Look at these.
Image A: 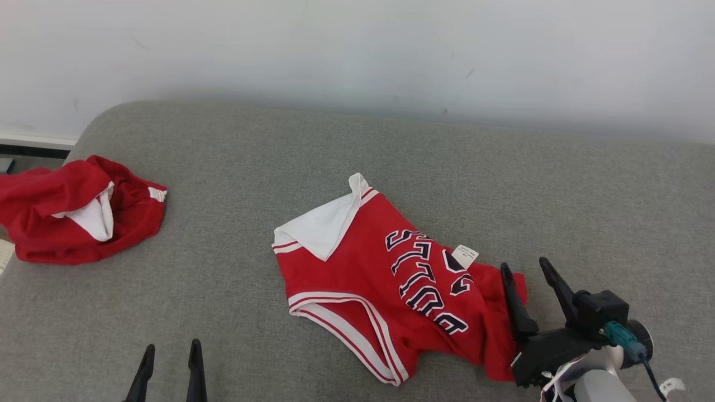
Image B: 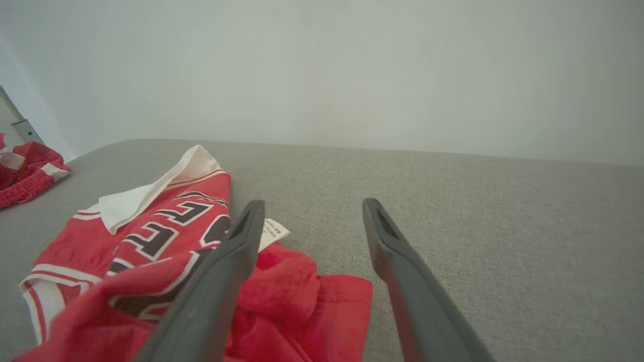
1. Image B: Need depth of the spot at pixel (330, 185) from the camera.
0.279 m.
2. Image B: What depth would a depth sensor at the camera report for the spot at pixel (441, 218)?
0.219 m.
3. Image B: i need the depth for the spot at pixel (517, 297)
0.155 m.
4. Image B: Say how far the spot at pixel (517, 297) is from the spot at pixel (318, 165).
0.245 m.
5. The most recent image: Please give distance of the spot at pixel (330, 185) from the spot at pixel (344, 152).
0.106 m.
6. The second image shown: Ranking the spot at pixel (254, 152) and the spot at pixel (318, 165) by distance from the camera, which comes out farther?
The spot at pixel (254, 152).
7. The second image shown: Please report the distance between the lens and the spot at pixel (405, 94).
0.455 m.
